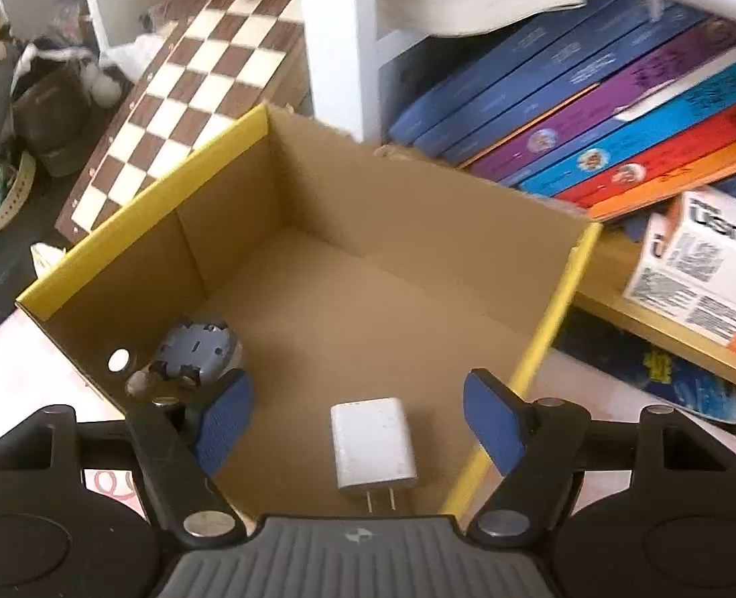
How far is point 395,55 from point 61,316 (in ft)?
0.860

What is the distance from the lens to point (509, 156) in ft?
1.169

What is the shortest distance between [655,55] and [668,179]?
8.3 cm

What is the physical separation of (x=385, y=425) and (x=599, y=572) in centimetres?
23.3

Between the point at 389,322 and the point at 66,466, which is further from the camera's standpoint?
the point at 389,322

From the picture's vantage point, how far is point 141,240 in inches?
11.25

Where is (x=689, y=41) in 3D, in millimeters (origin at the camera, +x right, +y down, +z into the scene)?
(192, -147, 222)

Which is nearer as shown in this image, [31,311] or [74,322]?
[31,311]

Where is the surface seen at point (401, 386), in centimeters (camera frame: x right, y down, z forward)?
(2.2, 5.7, 32.6)

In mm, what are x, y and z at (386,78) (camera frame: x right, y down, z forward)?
(13, -153, 324)

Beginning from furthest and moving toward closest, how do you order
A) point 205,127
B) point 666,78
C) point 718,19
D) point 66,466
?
point 205,127 > point 666,78 > point 718,19 > point 66,466

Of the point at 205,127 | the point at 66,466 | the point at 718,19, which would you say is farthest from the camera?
the point at 205,127

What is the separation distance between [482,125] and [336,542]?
1.146ft

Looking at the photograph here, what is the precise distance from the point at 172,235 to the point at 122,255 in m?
0.041

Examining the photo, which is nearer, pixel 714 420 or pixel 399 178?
pixel 399 178

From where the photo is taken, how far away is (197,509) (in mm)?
61

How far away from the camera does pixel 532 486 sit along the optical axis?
0.069 meters

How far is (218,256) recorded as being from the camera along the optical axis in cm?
35.9

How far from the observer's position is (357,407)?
0.286 metres

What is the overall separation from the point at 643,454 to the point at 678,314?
27.3 centimetres

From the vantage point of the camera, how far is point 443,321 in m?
0.356

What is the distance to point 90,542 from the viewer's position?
50 mm

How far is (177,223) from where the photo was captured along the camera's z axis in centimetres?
30.8
